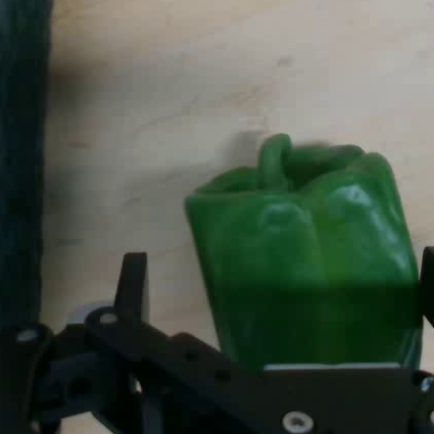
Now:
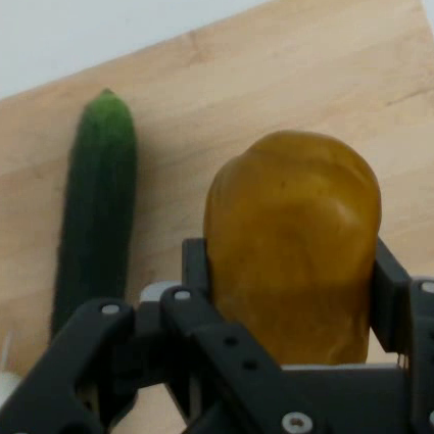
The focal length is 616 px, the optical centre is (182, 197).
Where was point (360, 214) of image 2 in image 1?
moved
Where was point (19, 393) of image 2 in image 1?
on the gripper
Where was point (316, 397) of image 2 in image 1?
on the gripper
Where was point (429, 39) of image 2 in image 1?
out of view
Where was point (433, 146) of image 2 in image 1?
out of view
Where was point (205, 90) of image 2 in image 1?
out of view
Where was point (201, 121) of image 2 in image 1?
out of view
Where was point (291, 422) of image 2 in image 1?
on the gripper
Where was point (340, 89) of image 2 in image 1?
out of view
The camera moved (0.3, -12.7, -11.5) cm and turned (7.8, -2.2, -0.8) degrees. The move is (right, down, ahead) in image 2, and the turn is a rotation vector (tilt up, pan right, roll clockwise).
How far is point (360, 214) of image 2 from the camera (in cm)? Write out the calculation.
Match in image 1: it moved, so can't triangulate
Depth ≈ 16.5 cm
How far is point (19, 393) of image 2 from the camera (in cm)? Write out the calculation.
Match in image 1: it moves with the camera, so can't triangulate
Depth ≈ 10.9 cm
